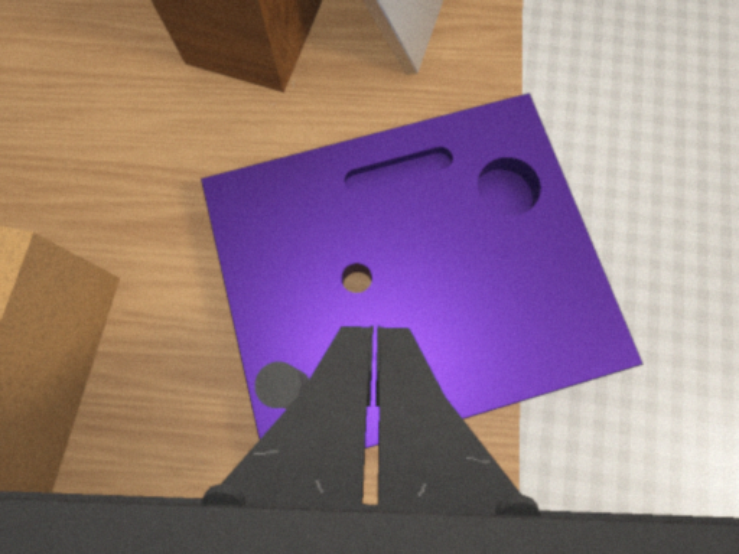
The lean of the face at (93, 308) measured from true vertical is 0°.
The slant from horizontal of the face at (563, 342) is 0°.
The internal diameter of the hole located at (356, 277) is 0.01 m.
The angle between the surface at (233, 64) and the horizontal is 90°.
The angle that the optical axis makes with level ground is 75°.
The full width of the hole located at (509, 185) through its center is 0.02 m.
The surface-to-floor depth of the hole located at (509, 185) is 0.01 m.
